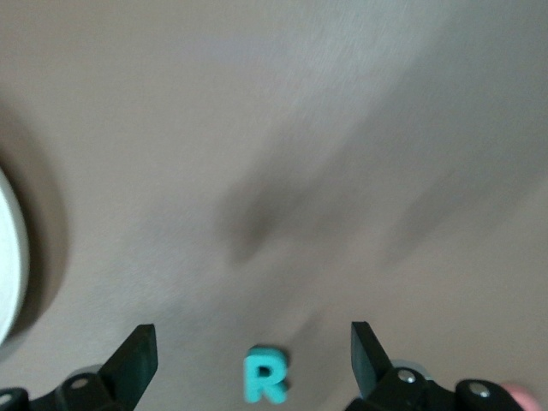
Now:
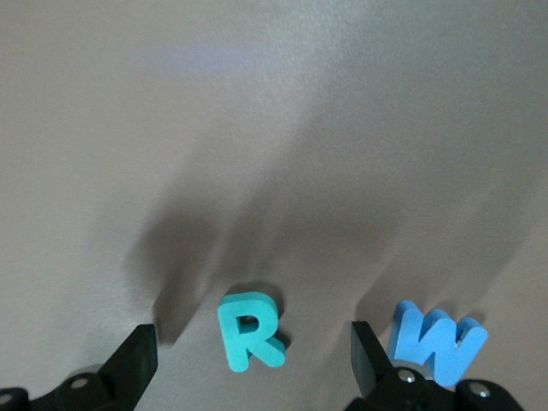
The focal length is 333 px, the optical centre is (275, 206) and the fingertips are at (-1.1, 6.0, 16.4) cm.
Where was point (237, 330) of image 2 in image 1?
[256, 375]
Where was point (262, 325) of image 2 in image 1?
[274, 374]
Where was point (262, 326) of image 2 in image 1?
[274, 374]
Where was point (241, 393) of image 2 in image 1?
out of view
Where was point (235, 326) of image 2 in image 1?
[255, 372]
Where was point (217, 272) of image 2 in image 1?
[245, 327]
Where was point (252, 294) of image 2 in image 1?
[270, 351]
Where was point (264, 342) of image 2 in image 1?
[273, 385]
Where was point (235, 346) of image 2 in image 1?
[251, 385]
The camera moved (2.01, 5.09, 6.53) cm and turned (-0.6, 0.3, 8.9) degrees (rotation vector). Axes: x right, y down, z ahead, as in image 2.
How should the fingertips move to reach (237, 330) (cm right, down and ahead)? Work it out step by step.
In image 1: (256, 375)
Lens distortion: small
With the camera's turn undone = (256, 375) rotated by (0.6, -0.3, -8.9) degrees = (280, 372)
Shift in x = 280 − 237 = 43 px
Pixels from centre = 280 − 275 = 5 px
Depth = (focal length × move right − pixels from centre × move ahead) ÷ shift = (333 × 2.01 − 5 × 6.53) ÷ 43 = (669.33 − 32.65) ÷ 43 = 636.68 ÷ 43 = 14.8 cm
Right of the camera = (x − centre x) × depth ÷ focal length = (237 − 275) × 14.8 ÷ 333 = -1.7 cm
Down from the camera = (y − centre y) × depth ÷ focal length = (330 − 206) × 14.8 ÷ 333 = 5.5 cm
From the fingertips = (right, down, depth) − fingertips = (-1.7, 5.5, 14.8) − (-1.1, 6.0, 16.4) = (-0.6, -0.5, -1.6) cm
Is that point where the fingertips would close? yes
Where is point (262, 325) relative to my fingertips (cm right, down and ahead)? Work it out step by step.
In image 1: (274, 374)
Lens distortion: small
With the camera's turn undone = (274, 374) rotated by (0.6, -0.3, -8.9) degrees = (298, 368)
Shift in y = 368 − 325 = 43 px
Pixels from centre = 368 − 206 = 162 px
Depth = (focal length × move down − pixels from centre × move ahead) ÷ shift = (333 × 5.09 − 162 × 6.53) ÷ 43 = (1694.97 − 1057.86) ÷ 43 = 637.11 ÷ 43 = 14.8 cm
Right of the camera = (x − centre x) × depth ÷ focal length = (262 − 275) × 14.8 ÷ 333 = -0.6 cm
Down from the camera = (y − centre y) × depth ÷ focal length = (325 − 206) × 14.8 ÷ 333 = 5.3 cm
From the fingertips = (right, down, depth) − fingertips = (-0.6, 5.3, 14.8) − (-1.1, 6.0, 16.4) = (0.5, -0.7, -1.6) cm
Is that point where the fingertips would close? yes
